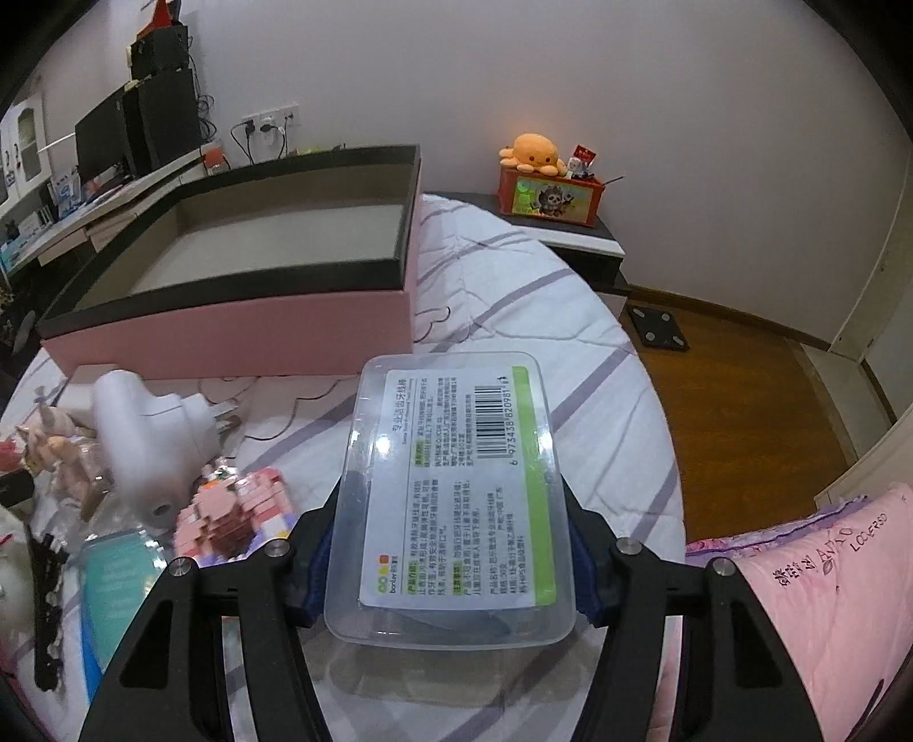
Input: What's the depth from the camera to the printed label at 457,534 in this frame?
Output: I'd say 84 millimeters.
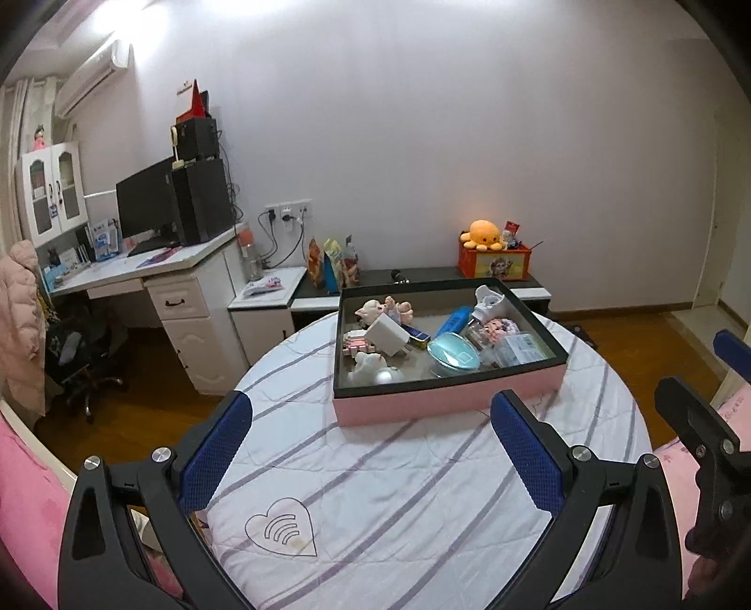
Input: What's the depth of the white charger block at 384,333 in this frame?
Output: I'd say 382 millimeters.
